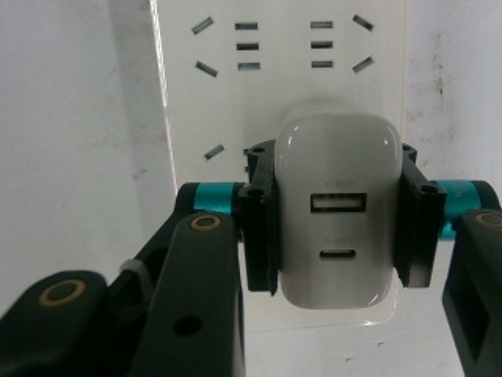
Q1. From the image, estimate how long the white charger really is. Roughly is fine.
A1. Approx. 2 in

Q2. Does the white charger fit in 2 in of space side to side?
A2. Yes

